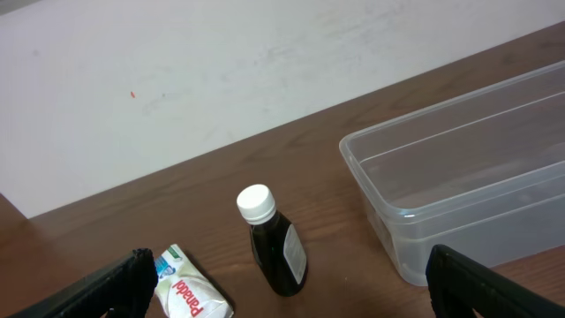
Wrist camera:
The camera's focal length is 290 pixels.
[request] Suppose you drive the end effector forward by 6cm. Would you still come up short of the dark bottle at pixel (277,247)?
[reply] yes
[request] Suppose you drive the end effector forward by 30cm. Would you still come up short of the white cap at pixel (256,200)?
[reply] no
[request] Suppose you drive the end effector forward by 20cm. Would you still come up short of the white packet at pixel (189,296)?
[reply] no
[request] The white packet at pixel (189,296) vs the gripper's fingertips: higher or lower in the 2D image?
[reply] The white packet at pixel (189,296) is lower in the 2D image.
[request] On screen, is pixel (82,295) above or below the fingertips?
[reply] In the 2D image, pixel (82,295) is below the fingertips.
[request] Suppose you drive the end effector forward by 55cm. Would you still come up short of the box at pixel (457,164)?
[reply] no
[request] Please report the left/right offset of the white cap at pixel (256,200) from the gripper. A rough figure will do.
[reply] About 1in left.
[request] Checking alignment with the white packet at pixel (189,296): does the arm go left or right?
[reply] Hmm, left.
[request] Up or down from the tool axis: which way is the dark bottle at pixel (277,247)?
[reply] It's down in the gripper's frame.
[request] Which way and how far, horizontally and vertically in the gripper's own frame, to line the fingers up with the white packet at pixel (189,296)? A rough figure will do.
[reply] Move the gripper 4in left and 7in down.
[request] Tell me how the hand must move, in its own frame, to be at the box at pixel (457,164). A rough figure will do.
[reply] The gripper should go 8in right, 3in down and 9in forward.
